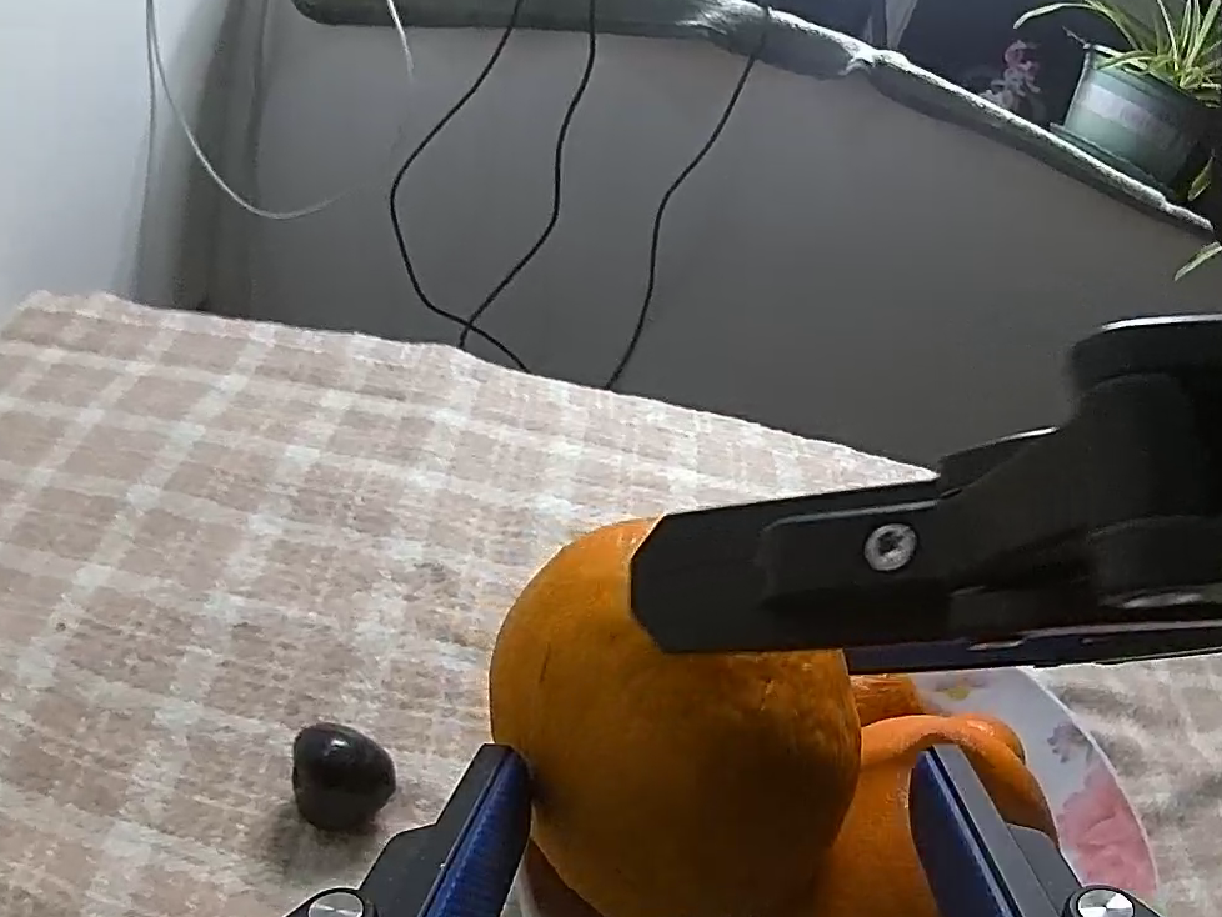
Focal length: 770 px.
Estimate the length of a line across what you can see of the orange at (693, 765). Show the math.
Real span ≈ 6.4 cm
Opposite edges: (499, 633), (823, 854)
Apparent span = √((823 − 499)² + (854 − 633)²) = 392 px
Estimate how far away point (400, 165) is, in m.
0.474
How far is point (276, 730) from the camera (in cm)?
17.1
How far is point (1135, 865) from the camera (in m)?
0.188
